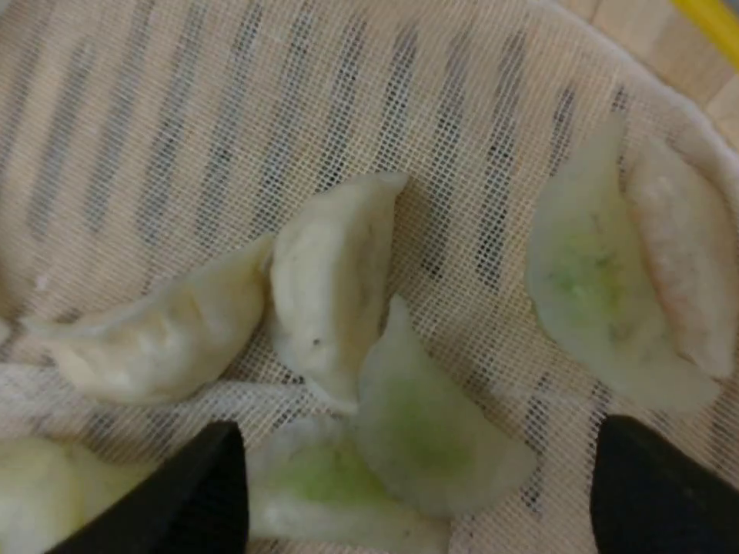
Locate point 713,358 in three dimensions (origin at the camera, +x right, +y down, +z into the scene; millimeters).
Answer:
(72, 17, 145)

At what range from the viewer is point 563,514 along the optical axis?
150 mm

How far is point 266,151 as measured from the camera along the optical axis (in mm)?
169

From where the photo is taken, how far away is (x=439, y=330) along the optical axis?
0.516 feet

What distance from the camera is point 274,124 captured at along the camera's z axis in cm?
16.9

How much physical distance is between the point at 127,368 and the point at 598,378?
9.9 centimetres

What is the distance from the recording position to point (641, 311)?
5.86 inches

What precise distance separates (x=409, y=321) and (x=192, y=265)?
53mm

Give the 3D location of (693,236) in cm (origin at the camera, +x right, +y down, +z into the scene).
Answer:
(6.8, -0.9, 14.7)

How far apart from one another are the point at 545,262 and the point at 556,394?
0.096ft

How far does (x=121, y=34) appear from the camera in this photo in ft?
0.577

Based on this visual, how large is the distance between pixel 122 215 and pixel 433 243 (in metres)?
0.075

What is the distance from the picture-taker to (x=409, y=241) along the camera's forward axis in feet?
0.535

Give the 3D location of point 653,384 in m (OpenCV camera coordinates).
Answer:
(0.060, 0.023, 0.147)

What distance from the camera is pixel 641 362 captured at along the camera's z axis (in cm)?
14.8

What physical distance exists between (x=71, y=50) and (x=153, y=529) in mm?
135

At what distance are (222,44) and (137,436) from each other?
0.095 m

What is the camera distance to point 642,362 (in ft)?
0.484
